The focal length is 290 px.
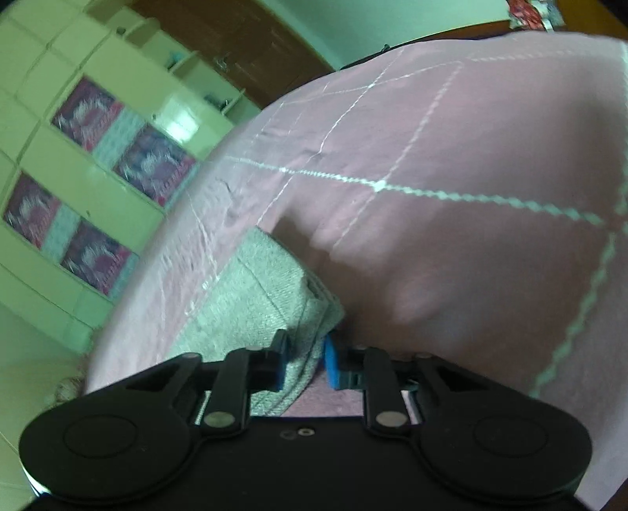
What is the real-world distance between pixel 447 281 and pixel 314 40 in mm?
3002

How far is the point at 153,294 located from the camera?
24.09 inches

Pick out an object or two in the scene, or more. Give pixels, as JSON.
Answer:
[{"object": "pants", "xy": [259, 291]}]

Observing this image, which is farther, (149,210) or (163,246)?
(149,210)

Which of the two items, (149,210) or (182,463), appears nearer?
(182,463)

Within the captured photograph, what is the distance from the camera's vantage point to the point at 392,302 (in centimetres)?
15.8

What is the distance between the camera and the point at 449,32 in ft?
4.680

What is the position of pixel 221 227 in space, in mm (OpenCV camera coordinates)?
(-146, -61, 466)

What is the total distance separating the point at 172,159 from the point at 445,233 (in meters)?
1.968

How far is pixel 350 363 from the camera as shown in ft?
0.326

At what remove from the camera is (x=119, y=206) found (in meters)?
1.627

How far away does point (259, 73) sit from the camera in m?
2.199

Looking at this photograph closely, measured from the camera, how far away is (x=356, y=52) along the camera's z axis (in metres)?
2.133

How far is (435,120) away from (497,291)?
0.578 feet

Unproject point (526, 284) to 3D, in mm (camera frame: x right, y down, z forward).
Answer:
(98, 9, 105)

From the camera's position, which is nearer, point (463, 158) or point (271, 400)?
point (271, 400)

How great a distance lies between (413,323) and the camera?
5.56 inches

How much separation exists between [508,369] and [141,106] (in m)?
2.113
